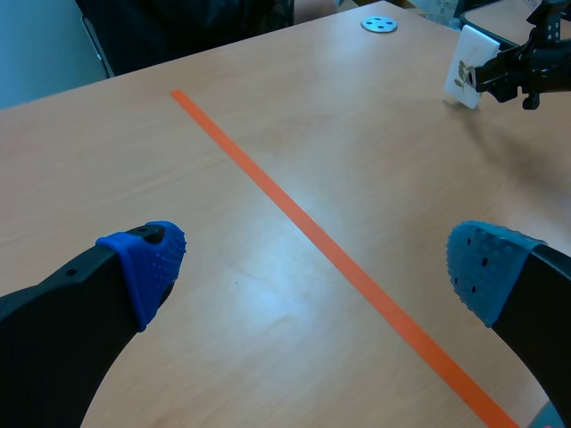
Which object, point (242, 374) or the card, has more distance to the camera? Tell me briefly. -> Of point (242, 374) and the card, the one farther from the camera is the card.
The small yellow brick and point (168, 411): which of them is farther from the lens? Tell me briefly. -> There isn't a small yellow brick in this view.
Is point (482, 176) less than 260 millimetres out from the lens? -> Nope
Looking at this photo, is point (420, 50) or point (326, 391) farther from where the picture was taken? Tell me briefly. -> Comparing how far point (420, 50) and point (326, 391) are from the camera, the farther is point (420, 50).
